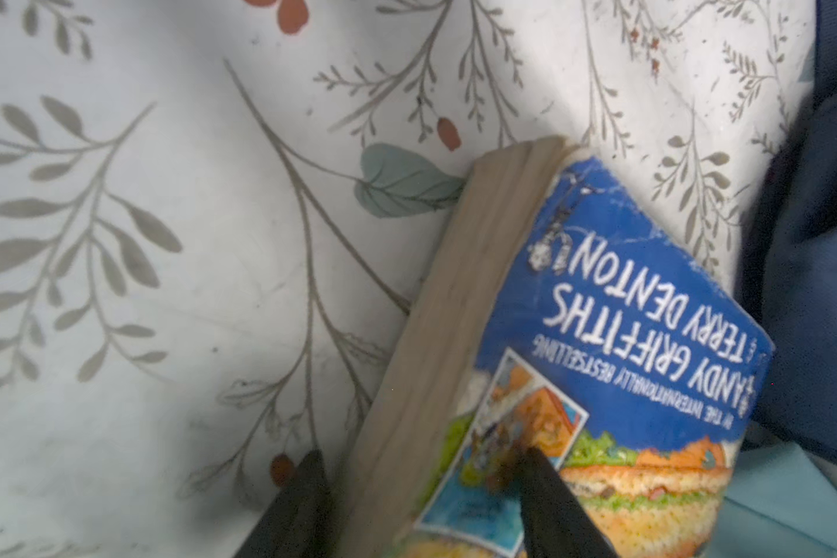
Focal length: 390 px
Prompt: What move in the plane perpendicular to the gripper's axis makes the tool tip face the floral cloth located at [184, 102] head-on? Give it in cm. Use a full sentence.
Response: Depth aside, aligning with the floral cloth located at [184, 102] needs a move of 4.6 centimetres to the left and 7.7 centimetres up.

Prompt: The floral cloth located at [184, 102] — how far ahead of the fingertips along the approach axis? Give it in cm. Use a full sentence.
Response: The approach-axis offset between the TCP and the floral cloth located at [184, 102] is 2.0 centimetres.

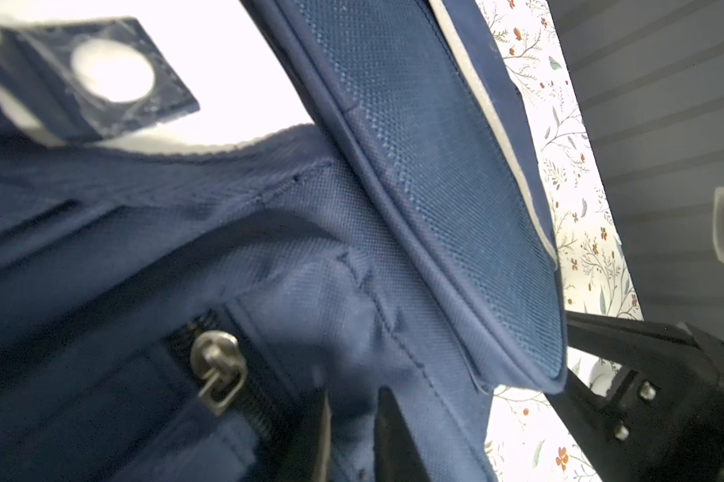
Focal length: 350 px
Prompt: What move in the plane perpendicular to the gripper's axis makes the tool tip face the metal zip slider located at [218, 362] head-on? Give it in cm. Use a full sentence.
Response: Depth aside, aligning with the metal zip slider located at [218, 362] needs a move of 2.9 centimetres to the left and 2.3 centimetres up.

